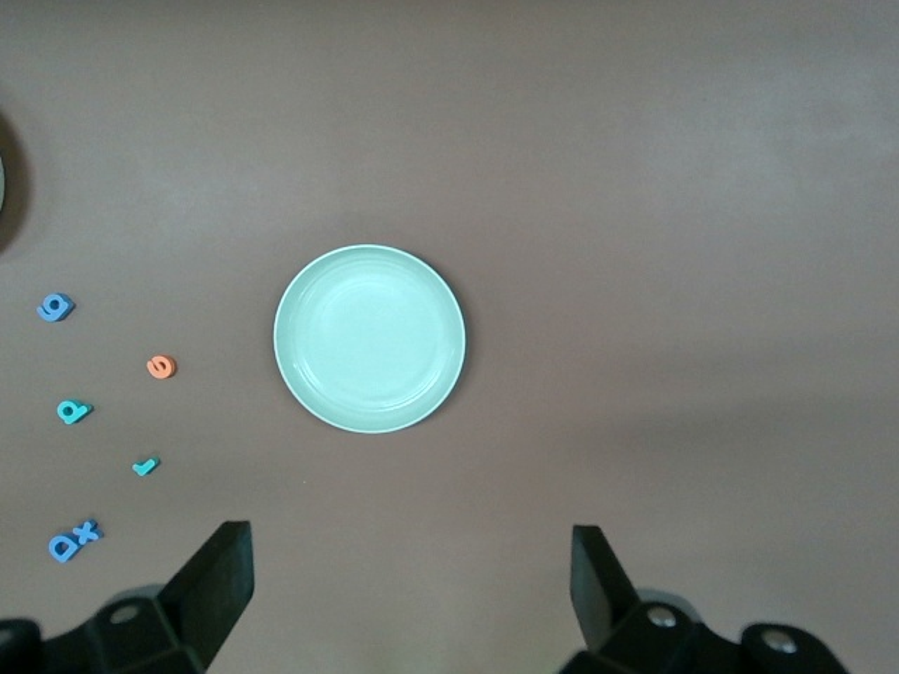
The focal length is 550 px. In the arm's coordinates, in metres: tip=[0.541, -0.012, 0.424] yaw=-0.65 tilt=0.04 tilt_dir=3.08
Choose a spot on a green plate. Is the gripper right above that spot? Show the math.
Green plate: pixel (370, 329)
Going straight down, the gripper lands at: (451, 342)
Offset right in the image: about -0.087 m
Offset up in the image: about 0.013 m
Image right, in the arm's axes = (cos(yaw), sin(yaw)) = (cos(-0.65), sin(-0.65)) = (0.796, -0.605)
Image up, in the arm's axes = (-sin(yaw), cos(yaw)) = (0.605, 0.796)
Move = offset right * image right + offset up * image up = -0.087 * (0.796, -0.605) + 0.013 * (0.605, 0.796) = (-0.061, 0.063) m
New position = tip + move = (0.541, -0.012) + (-0.061, 0.063) = (0.480, 0.051) m
Length of the move = sqrt((-0.061)^2 + 0.063^2) = 0.088 m
Lined up (within 0.02 m)? 0.088 >= 0.02, so no
